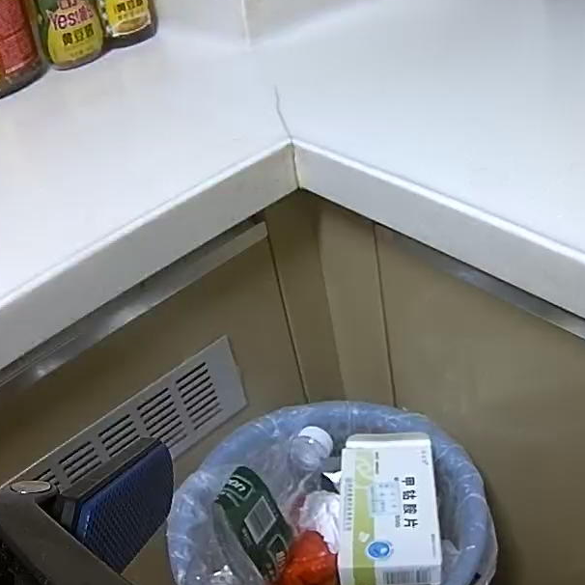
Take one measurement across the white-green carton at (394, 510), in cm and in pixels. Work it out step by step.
Physical size ≈ 7.4 cm
Edge pixels: (343, 513), (437, 509)
Size in pixels = sqrt((437 - 343)^2 + (513 - 509)^2) = 94 px
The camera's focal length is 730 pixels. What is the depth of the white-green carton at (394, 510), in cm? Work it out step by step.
Depth = focal length * physical size / size in pixels = 730 * 7.4 / 94 = 57.5 cm
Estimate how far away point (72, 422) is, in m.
0.493
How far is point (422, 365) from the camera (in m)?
0.574
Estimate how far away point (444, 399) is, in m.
0.575
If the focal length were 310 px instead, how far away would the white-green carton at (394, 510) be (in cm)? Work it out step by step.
Depth = focal length * physical size / size in pixels = 310 * 7.4 / 94 = 24.4 cm
